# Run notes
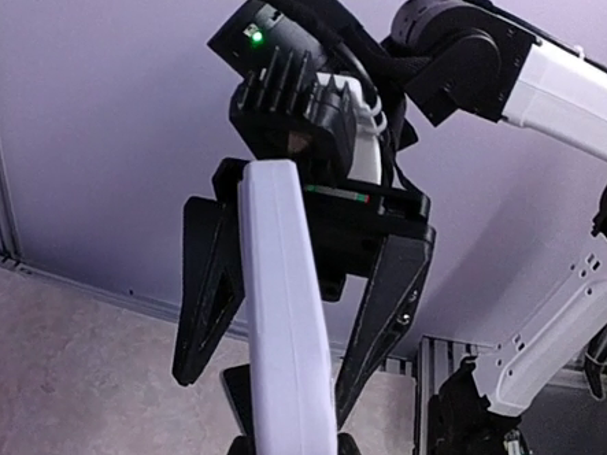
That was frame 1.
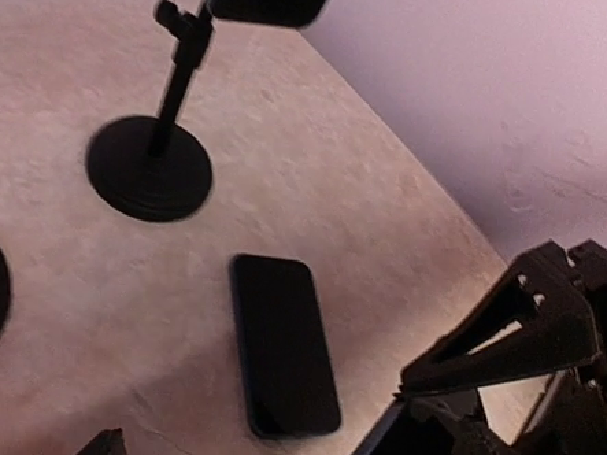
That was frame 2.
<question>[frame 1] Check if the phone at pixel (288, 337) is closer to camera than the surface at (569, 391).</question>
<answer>yes</answer>
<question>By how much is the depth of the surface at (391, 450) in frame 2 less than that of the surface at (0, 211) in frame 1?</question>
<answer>56.3 centimeters</answer>
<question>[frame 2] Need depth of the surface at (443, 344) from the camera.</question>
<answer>18.8 centimeters</answer>
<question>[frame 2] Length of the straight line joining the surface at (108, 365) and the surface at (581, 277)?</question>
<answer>26.8 centimeters</answer>
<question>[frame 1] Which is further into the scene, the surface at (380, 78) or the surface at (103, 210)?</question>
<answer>the surface at (103, 210)</answer>
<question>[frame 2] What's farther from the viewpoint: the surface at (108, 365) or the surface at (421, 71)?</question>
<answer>the surface at (421, 71)</answer>
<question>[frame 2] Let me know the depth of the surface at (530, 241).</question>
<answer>65.5 centimeters</answer>
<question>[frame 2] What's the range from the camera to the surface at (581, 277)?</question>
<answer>16.6 centimeters</answer>
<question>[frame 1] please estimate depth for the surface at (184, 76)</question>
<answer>56.7 centimeters</answer>
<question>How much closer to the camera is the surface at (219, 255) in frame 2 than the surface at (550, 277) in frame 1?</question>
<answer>24.2 centimeters</answer>
